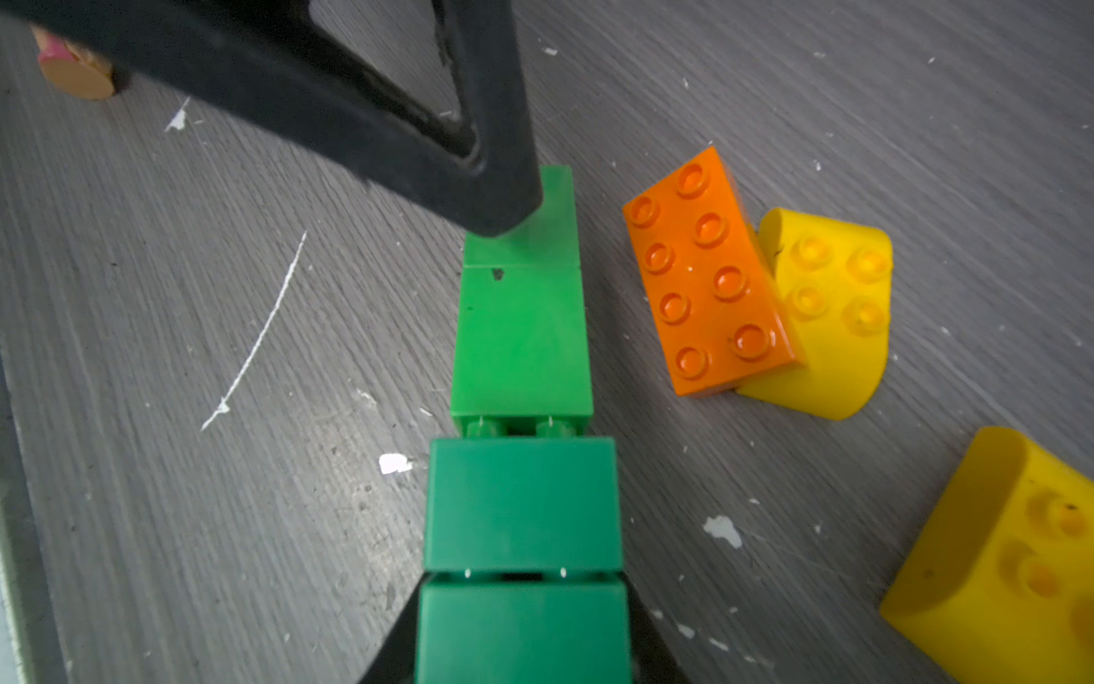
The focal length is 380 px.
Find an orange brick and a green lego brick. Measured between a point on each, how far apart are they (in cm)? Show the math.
Orange brick: pixel (719, 317), depth ~ 10.6 cm
Green lego brick: pixel (522, 511), depth ~ 6.3 cm
Offset in the image plane ~ 6.3 cm
Depth offset = 10.6 - 6.3 = 4.3 cm
Straight-line distance = sqrt(offset in the image plane**2 + depth offset**2) = sqrt(6.3**2 + 4.3**2) = 7.6 cm
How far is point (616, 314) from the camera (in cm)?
13.6
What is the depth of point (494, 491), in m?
0.06
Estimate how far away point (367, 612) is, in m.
0.12
